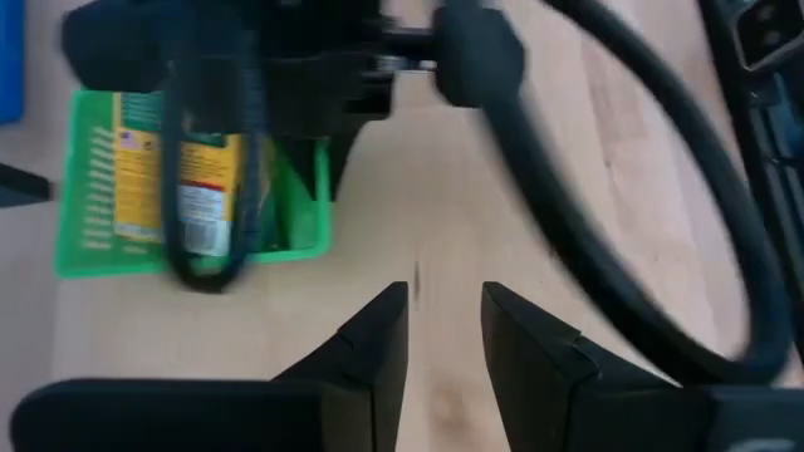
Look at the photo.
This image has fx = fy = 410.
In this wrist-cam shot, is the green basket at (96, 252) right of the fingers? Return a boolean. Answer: False
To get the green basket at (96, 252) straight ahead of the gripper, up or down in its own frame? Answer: Down.
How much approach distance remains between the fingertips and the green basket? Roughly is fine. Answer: 10 cm.
